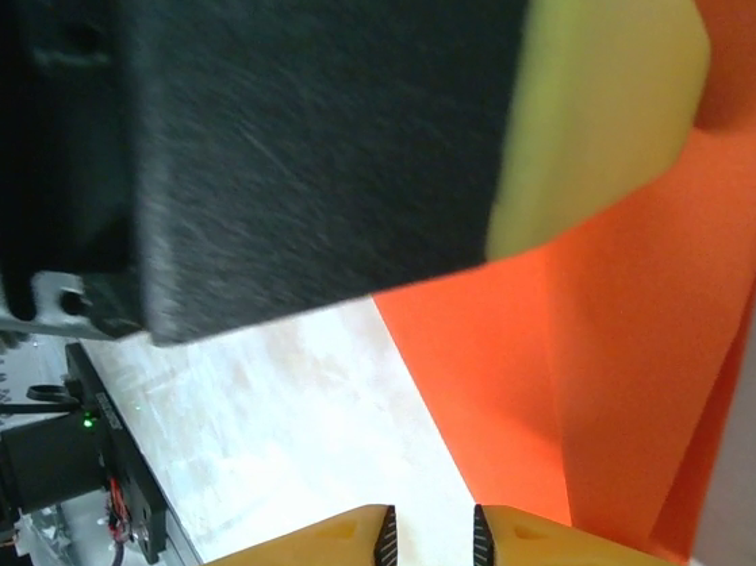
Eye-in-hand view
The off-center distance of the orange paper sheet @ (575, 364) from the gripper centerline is 2.6 cm to the right.
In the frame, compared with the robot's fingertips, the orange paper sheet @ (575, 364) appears higher.
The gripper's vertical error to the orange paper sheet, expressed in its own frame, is 2.3 cm up.
